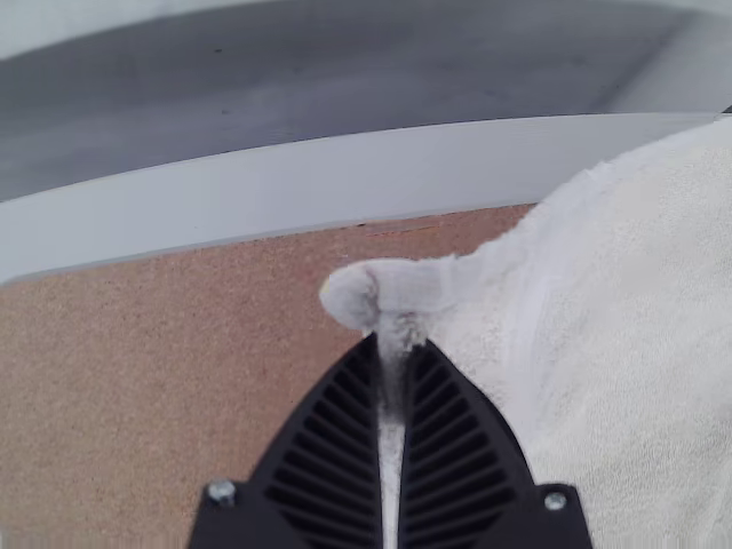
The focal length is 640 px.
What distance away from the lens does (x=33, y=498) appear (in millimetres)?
241

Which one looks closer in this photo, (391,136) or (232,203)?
(232,203)

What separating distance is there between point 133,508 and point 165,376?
0.216 ft

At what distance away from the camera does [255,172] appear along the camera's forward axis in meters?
0.302

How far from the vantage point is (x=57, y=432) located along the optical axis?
0.251 metres

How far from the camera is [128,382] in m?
0.265

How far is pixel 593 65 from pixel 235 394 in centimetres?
71.1

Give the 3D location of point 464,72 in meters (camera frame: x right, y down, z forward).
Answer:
(0.090, -0.270, 0.759)

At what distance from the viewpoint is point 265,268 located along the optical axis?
0.290m

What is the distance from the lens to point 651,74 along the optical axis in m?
0.825

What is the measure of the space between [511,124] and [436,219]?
0.250ft

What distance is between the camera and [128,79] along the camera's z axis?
0.604 m

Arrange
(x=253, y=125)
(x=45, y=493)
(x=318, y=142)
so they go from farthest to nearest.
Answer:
1. (x=253, y=125)
2. (x=318, y=142)
3. (x=45, y=493)

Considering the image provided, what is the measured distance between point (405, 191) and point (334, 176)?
0.036m

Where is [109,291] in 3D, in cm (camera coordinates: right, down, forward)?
(-13.5, 0.3, 27.2)

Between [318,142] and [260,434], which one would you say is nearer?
[260,434]

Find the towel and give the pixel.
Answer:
[618, 320]

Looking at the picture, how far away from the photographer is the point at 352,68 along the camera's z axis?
70.1cm
